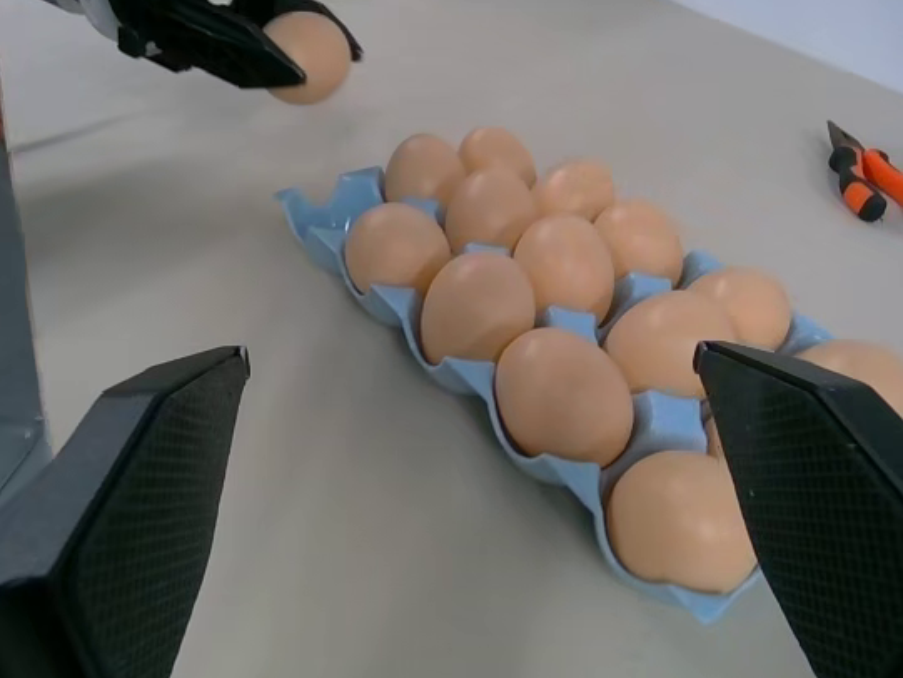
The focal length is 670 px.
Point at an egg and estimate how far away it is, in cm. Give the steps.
Position in the image: (565, 404)
Opposite edges: (494, 385), (631, 404)
Size in pixels = √((631 - 494)² + (404 - 385)²) = 138 px
True size ≈ 4.6 cm
Distance from the camera = focal length · true size / size in pixels = 670 · 4.6 / 138 = 22.3 cm
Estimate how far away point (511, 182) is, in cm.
30.0
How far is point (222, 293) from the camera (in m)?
0.303
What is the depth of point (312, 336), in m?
0.287
